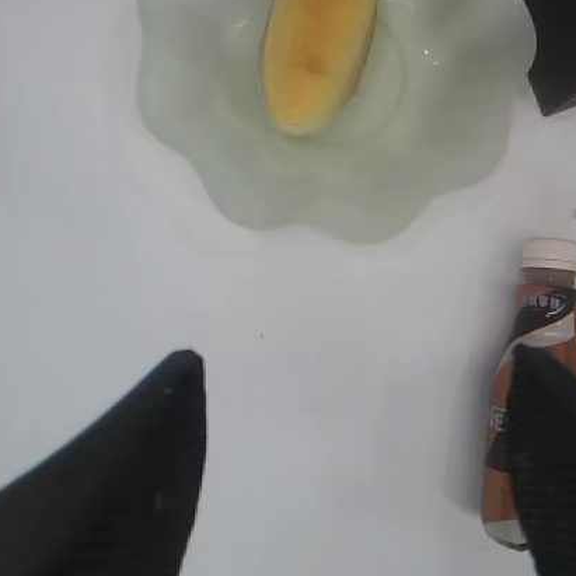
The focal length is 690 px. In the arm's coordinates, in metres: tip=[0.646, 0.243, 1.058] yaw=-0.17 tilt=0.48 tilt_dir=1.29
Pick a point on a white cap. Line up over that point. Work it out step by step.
White cap: at (544, 252)
Where the gripper would land: (318, 324)
Offset right in the picture: about 0.124 m
Offset up in the picture: about 0.043 m
Picture right, in the arm's axes = (cos(yaw), sin(yaw)) = (cos(-0.17), sin(-0.17)) = (0.986, -0.169)
Picture up, in the arm's axes = (-sin(yaw), cos(yaw)) = (0.169, 0.986)
Move = offset right * picture right + offset up * picture up = 0.124 * (0.986, -0.169) + 0.043 * (0.169, 0.986) = (0.130, 0.021) m
New position = tip + move = (0.646, 0.243) + (0.130, 0.021) = (0.776, 0.264) m
Length of the move = sqrt(0.130^2 + 0.021^2) = 0.132 m
Already lined up (within 0.02 m)? 0.132 >= 0.02, so no
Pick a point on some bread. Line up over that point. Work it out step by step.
Bread: at (317, 42)
Where the gripper would land: (318, 324)
Offset right in the picture: about -0.005 m
Offset up in the picture: about 0.148 m
Picture right, in the arm's axes = (cos(yaw), sin(yaw)) = (cos(-0.17), sin(-0.17)) = (0.986, -0.169)
Picture up, in the arm's axes = (-sin(yaw), cos(yaw)) = (0.169, 0.986)
Move = offset right * picture right + offset up * picture up = -0.005 * (0.986, -0.169) + 0.148 * (0.169, 0.986) = (0.020, 0.147) m
New position = tip + move = (0.646, 0.243) + (0.020, 0.147) = (0.666, 0.390) m
Length of the move = sqrt(0.020^2 + 0.147^2) = 0.148 m
Already lined up (within 0.02 m)? 0.148 >= 0.02, so no
